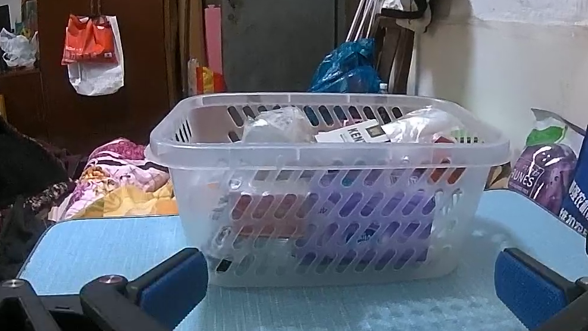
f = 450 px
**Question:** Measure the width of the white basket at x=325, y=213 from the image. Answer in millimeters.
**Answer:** Probably around 247 millimeters.

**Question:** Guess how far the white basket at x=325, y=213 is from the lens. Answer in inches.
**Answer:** I'd say 13.2 inches.

